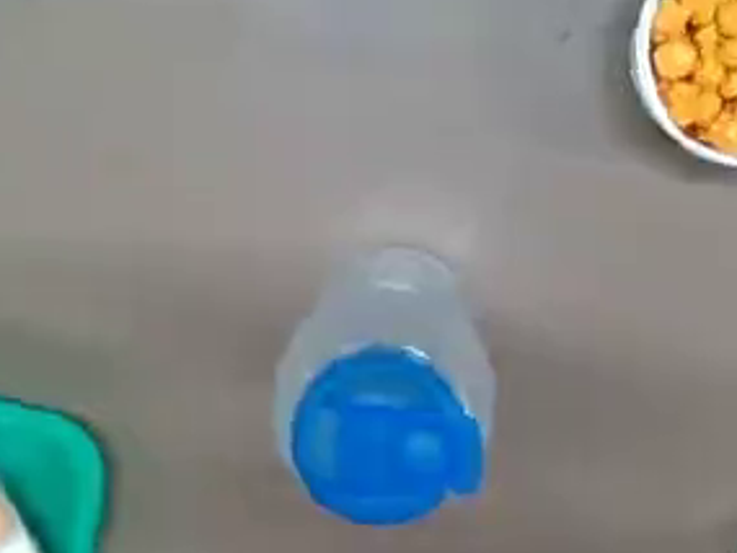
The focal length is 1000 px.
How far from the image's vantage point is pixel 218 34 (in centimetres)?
57.1

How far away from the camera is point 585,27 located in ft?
1.839

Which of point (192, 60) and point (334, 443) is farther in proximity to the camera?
point (192, 60)

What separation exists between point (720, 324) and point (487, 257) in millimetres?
143

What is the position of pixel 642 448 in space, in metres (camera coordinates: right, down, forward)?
(0.166, 0.104, 0.593)

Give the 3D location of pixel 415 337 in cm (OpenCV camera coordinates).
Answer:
(1.7, 2.3, 36.8)

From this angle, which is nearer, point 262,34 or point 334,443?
point 334,443

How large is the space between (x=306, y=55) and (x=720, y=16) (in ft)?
0.719

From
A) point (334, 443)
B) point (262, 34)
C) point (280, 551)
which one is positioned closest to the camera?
point (334, 443)

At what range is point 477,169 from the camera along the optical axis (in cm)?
57.5

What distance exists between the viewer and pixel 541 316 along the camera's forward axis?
58.5 centimetres

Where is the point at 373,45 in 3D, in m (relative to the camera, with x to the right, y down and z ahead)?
(0.003, -0.127, 0.568)

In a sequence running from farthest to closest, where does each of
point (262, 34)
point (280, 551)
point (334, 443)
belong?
point (280, 551)
point (262, 34)
point (334, 443)

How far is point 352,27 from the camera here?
567 mm

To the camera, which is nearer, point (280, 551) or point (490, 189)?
point (490, 189)

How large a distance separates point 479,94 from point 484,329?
0.134 meters

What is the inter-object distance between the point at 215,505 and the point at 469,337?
260mm

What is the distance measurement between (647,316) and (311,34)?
0.820 feet

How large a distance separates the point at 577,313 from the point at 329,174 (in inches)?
6.49

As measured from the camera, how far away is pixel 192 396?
23.68 inches

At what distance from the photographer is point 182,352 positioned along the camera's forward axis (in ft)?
1.962

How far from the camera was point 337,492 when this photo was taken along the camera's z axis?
348 millimetres

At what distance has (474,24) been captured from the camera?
56.3 cm
